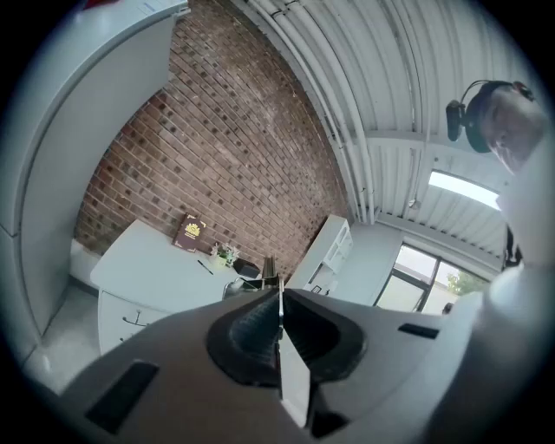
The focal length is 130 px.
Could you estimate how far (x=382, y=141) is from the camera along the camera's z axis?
113.2cm

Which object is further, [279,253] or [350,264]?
[350,264]

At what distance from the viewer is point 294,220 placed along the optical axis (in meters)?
1.475

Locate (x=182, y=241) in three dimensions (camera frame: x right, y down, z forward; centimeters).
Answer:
(-60.5, 12.2, 70.7)

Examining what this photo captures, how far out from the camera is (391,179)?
5.474 ft

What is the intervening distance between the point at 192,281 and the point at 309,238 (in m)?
1.496

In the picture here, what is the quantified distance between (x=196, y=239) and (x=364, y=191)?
95.93 inches

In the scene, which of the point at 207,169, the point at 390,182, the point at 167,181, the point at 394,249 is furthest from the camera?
the point at 394,249

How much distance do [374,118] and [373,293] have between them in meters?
2.672

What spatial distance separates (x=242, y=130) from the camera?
83.7 centimetres

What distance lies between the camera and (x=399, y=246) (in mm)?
1970

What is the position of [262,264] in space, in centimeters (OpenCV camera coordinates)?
(-18.0, 45.3, 136.1)

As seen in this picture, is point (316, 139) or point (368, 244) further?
point (368, 244)

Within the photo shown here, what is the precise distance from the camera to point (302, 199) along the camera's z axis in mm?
1453

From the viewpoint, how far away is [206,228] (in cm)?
90.2

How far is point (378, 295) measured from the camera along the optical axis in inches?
71.19

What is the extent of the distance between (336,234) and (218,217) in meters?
1.411
